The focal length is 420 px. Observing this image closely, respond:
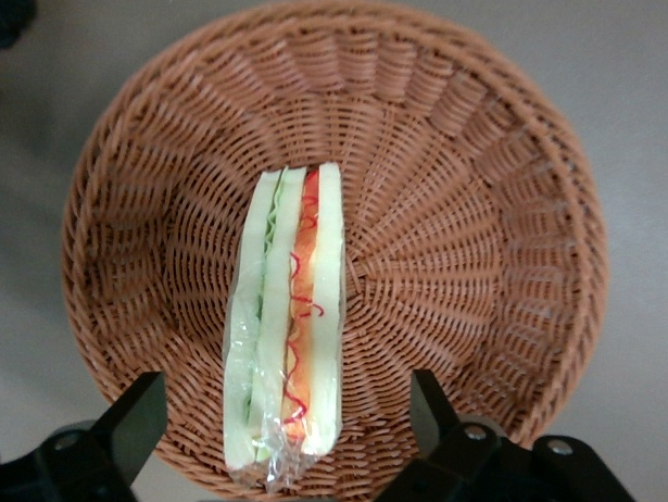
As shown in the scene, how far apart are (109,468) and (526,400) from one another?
0.221m

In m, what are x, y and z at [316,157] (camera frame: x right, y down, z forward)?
(-0.010, -0.056, 0.250)

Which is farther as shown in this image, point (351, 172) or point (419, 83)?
point (351, 172)

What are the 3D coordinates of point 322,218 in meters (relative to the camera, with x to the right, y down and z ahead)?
(-0.006, -0.016, 0.213)

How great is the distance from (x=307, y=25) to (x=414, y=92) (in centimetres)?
6.7

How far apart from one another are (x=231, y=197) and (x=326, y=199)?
0.071 meters

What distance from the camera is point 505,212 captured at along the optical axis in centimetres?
25.0

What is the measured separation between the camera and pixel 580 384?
0.947 feet

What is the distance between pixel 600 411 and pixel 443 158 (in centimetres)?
21.3

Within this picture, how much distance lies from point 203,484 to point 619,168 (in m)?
0.325

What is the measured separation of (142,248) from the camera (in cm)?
26.2

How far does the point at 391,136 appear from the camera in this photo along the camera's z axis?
0.248 metres

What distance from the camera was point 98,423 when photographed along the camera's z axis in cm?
11.4

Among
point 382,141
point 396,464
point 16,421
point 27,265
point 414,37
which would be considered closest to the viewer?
point 396,464

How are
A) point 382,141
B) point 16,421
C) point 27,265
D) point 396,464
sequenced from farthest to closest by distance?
point 16,421 → point 27,265 → point 382,141 → point 396,464

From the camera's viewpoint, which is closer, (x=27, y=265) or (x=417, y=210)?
(x=417, y=210)

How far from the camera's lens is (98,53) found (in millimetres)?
262

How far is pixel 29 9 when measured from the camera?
24.9 cm

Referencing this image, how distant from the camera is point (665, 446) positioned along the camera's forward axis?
0.294 meters

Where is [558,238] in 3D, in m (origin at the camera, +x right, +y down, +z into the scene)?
(0.120, -0.007, 0.222)

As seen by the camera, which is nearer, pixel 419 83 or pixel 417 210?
pixel 419 83

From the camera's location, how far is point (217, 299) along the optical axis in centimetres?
27.6

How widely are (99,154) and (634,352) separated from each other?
0.354 meters
